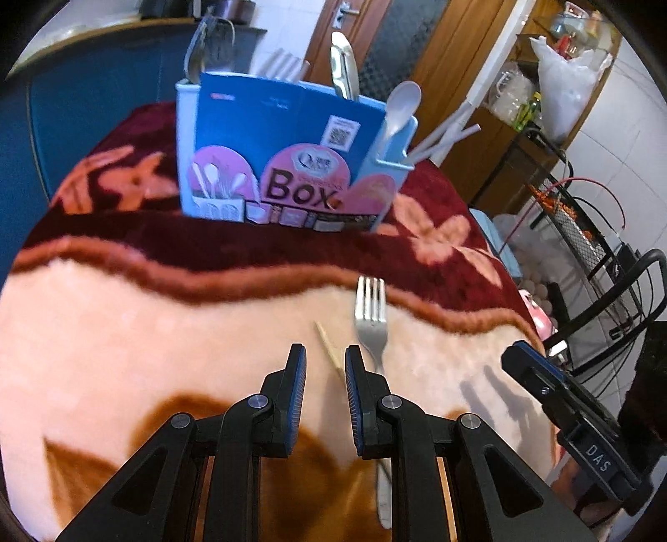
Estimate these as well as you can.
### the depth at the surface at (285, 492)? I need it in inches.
I'd say 3.9 inches.

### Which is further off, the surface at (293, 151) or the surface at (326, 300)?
Farther: the surface at (326, 300)

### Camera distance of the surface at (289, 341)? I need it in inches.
6.0 inches from the camera.

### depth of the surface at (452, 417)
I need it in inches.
About 5.9 inches from the camera.

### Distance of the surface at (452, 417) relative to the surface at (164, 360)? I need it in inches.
Close to 7.5 inches.

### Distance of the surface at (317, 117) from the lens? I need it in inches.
Looks like 5.3 inches.

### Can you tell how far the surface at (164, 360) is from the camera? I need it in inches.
Depth: 4.8 inches.

